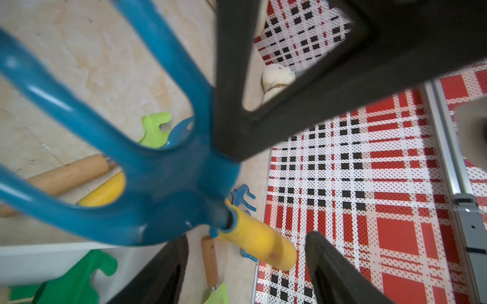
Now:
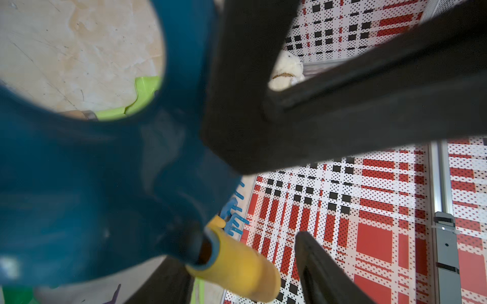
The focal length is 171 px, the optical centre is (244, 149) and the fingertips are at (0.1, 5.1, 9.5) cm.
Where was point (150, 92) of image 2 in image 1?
[156, 126]
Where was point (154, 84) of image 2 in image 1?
[159, 119]
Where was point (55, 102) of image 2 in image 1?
[80, 151]
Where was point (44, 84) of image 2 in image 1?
[70, 138]
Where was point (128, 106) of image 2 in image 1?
[139, 142]
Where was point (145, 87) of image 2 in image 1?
[151, 123]
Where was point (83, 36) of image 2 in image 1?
[97, 93]
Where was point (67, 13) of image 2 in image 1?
[83, 77]
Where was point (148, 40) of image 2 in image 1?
[149, 83]
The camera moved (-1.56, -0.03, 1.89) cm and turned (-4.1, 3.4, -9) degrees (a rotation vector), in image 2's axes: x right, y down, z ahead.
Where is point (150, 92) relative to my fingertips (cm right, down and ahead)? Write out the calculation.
In image 1: (156, 126)
Lens distortion: small
With the camera's turn undone = (156, 126) rotated by (4.1, -3.4, 9) degrees = (147, 97)
Disparity in y = 97 - 92 = 5 px, too small to triangulate
Depth ~ 23.3 cm
Right of the camera ~ -12.9 cm
Down from the camera ~ -7.3 cm
Offset = (right, down, depth) - fingertips = (-12.9, -7.3, 23.3) - (0.1, 5.1, 9.5) = (-13.0, -12.4, 13.8) cm
Between the fingers? no
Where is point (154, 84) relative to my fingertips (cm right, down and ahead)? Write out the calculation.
In image 1: (159, 119)
Lens distortion: small
With the camera's turn undone = (159, 119) rotated by (4.1, -3.4, 9) degrees = (151, 91)
Disparity in y = 91 - 84 = 7 px, too small to triangulate
Depth ~ 23.7 cm
Right of the camera ~ -12.6 cm
Down from the camera ~ -8.4 cm
Offset = (right, down, depth) - fingertips = (-12.6, -8.4, 23.7) - (0.1, 5.1, 9.5) = (-12.7, -13.5, 14.2) cm
Between the fingers? no
